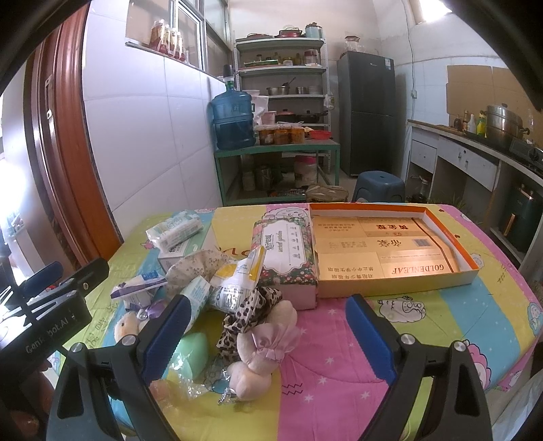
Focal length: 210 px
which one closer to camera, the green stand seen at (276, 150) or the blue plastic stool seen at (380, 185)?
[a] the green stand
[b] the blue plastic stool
[b] the blue plastic stool
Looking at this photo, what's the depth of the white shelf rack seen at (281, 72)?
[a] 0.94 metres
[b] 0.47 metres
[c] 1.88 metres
[c] 1.88 metres
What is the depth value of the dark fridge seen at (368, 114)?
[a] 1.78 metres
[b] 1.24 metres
[a] 1.78 metres
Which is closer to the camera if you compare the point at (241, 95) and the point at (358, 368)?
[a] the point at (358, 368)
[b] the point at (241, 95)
[a] the point at (358, 368)
